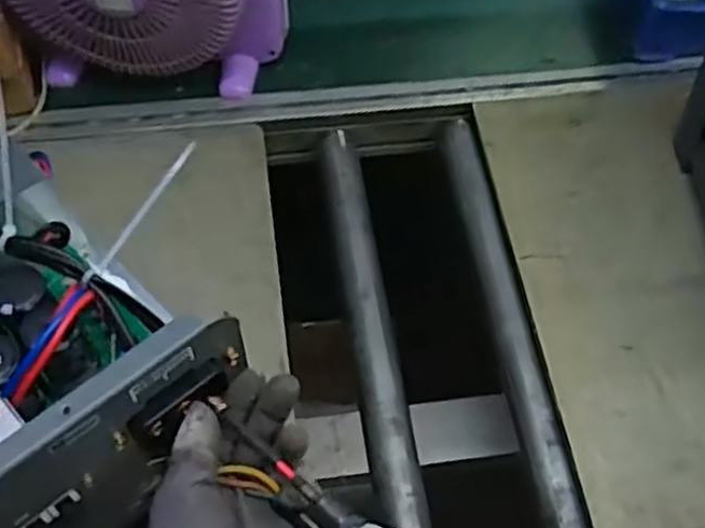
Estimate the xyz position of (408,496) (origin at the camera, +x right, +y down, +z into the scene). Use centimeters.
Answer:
(5.2, 21.6, 69.8)

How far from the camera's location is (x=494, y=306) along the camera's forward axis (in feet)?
2.746

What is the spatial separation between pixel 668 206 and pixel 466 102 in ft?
0.893

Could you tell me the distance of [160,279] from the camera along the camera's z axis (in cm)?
78.6

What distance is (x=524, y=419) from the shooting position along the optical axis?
2.480 ft

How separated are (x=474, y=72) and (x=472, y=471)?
0.509 metres

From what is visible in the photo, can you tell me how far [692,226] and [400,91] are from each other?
38.1 cm

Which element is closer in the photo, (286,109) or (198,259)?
(198,259)

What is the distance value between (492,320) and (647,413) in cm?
18.5

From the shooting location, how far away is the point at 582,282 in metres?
0.816

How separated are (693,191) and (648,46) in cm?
22.6

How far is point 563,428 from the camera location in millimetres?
731

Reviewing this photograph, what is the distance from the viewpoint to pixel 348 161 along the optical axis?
0.937 meters

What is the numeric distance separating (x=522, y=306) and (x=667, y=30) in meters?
0.411

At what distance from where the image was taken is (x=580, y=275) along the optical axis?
0.821 m

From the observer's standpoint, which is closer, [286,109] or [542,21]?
[286,109]

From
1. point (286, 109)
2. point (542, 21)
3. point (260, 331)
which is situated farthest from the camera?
point (542, 21)

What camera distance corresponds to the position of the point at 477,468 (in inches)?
30.15

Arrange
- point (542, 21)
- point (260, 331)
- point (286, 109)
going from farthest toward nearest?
point (542, 21) > point (286, 109) > point (260, 331)

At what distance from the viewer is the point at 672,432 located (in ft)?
2.387

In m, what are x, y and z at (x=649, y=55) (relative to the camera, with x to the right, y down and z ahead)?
(0.374, -0.256, 1.010)

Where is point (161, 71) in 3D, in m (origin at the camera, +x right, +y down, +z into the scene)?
(-0.220, -0.217, 0.939)
